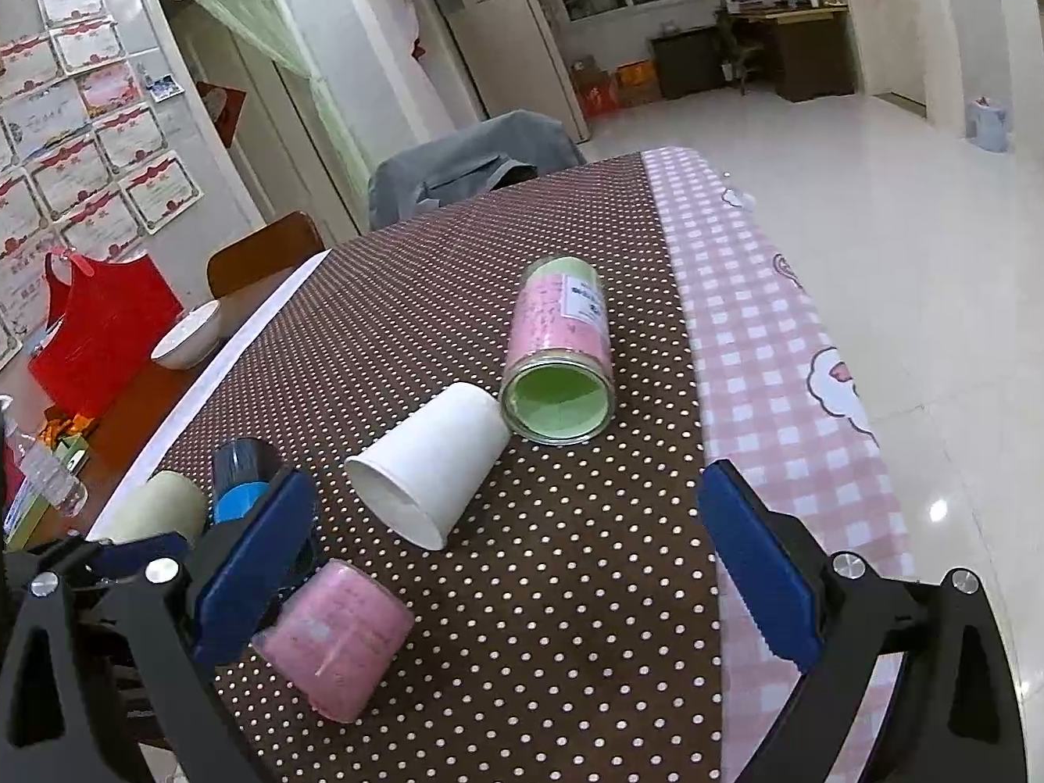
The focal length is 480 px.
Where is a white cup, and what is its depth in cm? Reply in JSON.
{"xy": [426, 469], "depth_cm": 24.3}
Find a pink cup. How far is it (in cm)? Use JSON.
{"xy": [335, 638], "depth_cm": 17.7}
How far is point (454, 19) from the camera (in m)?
3.193
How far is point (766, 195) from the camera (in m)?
1.916
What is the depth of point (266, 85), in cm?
205.9
